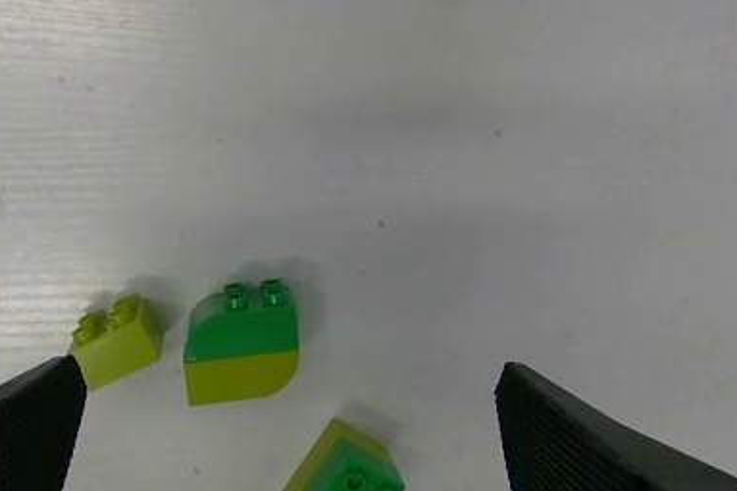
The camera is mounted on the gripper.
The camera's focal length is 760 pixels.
In this wrist-cam shot, is the yellow-green lego located at [116, 343] right of the fingers? Reply YES or NO. Answer: NO
would 44 mm of forward travel leave the gripper short of the yellow-green lego located at [116, 343]
Reply YES or NO. Answer: YES
